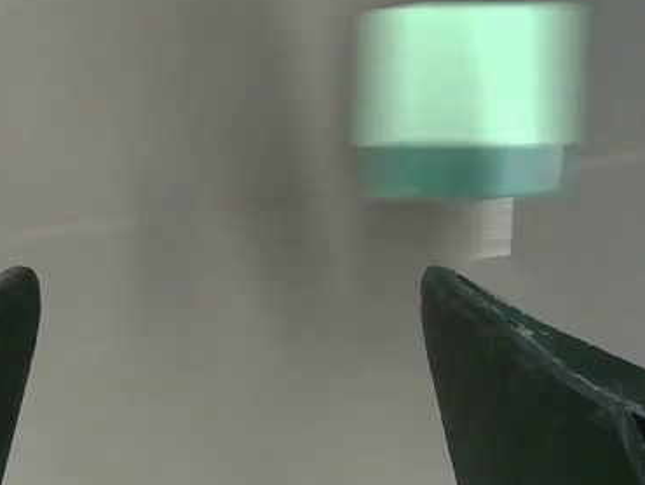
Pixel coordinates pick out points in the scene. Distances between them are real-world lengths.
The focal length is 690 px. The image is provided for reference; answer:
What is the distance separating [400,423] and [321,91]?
9.6 cm

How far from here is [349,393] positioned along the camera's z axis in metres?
0.20

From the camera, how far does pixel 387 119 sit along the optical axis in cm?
16.0

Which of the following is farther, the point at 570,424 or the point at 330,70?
the point at 330,70

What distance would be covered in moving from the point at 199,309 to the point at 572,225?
105 mm

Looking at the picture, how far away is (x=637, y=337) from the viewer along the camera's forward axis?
0.631 ft

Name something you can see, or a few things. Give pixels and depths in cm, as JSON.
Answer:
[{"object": "green plug", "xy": [468, 96], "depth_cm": 15.6}]

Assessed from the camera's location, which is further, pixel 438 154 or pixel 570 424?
pixel 438 154

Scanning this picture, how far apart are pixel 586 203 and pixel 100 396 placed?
150 millimetres

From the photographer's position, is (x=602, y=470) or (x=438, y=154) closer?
(x=602, y=470)

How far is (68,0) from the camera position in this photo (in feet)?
0.60

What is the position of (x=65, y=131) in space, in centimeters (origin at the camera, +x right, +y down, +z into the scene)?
(-7.5, -3.2, 19.2)

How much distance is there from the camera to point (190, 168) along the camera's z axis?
0.628ft

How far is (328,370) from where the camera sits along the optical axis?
20.1cm

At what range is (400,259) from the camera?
193mm

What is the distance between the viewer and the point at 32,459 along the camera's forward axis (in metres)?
0.21

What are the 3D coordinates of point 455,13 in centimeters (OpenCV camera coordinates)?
(3.0, -5.2, 15.4)

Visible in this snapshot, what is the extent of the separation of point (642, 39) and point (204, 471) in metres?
0.17
